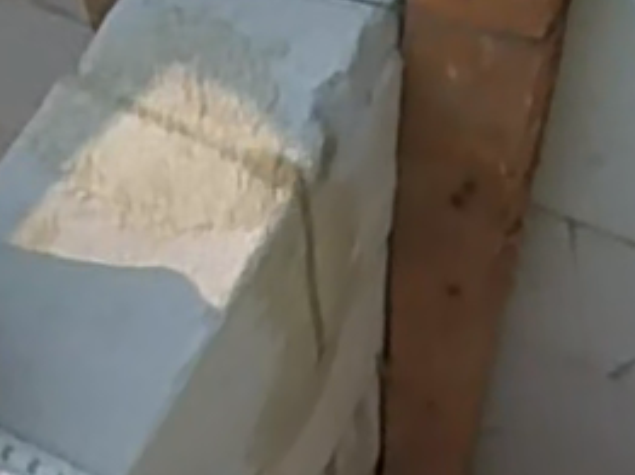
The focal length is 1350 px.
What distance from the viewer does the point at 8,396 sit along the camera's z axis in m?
0.452

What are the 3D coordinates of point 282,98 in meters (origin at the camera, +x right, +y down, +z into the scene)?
(-0.013, -0.051, 0.492)

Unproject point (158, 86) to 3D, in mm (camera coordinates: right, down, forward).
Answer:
(-57, -55, 495)

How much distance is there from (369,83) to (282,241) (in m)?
0.078

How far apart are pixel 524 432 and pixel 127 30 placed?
2.582ft

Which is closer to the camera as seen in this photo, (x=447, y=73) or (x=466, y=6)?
(x=466, y=6)

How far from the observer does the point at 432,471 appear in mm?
1073

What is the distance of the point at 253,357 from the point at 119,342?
0.080 m

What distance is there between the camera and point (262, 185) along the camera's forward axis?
1.568 ft

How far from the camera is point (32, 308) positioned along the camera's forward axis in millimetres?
464

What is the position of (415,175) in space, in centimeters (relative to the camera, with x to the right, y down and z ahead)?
(4.5, -2.9, 62.3)

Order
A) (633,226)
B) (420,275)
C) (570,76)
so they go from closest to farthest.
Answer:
(570,76) → (633,226) → (420,275)

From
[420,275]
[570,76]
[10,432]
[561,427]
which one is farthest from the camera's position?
[561,427]

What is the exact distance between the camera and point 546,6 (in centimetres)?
46.6

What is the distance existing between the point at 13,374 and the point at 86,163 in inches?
3.11

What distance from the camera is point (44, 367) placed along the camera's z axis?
0.456m

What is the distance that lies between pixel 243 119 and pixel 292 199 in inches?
1.35

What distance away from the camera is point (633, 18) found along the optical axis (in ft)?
1.671

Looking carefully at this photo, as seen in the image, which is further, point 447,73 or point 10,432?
point 447,73

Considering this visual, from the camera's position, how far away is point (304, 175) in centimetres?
48.9

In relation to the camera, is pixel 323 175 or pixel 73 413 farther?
pixel 323 175

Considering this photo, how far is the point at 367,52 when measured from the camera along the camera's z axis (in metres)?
0.513

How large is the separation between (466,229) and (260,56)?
18.2 centimetres
